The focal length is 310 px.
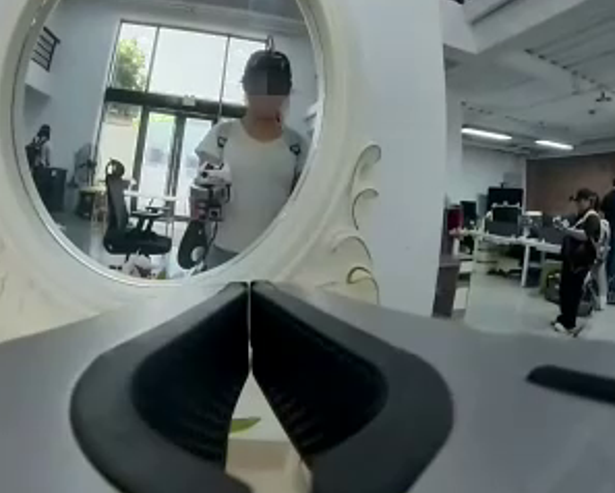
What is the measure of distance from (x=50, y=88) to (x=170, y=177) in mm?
224

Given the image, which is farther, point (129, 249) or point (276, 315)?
point (129, 249)

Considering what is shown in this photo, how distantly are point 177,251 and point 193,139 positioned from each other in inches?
6.16

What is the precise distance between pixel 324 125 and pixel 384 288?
0.28 meters

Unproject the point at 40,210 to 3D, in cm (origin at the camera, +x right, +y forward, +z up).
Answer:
(-35.5, 33.5, 2.3)

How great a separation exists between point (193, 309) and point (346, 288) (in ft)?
1.26

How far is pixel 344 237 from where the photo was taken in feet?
1.43

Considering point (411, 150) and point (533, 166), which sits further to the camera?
point (533, 166)

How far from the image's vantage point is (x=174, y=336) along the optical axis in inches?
3.06

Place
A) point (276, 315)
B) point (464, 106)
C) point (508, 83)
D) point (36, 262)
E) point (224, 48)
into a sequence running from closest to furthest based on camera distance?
point (276, 315), point (36, 262), point (224, 48), point (508, 83), point (464, 106)

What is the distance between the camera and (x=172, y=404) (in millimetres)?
77

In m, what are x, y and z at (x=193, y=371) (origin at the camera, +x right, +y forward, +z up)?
(-0.030, 0.086, -0.036)

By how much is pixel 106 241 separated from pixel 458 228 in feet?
14.32

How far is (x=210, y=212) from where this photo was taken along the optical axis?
0.41 metres

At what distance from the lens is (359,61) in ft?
1.31

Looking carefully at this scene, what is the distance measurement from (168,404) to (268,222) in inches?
14.28

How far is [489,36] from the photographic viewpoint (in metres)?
2.25

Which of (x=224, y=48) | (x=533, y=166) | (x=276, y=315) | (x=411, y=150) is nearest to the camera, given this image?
(x=276, y=315)

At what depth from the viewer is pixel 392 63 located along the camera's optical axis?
0.46 metres

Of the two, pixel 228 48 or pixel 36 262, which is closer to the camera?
pixel 36 262

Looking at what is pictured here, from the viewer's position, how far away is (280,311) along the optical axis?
0.328 feet

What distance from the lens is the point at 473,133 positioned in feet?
16.37

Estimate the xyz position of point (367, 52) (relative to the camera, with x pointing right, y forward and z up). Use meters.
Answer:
(0.108, 0.436, 0.298)
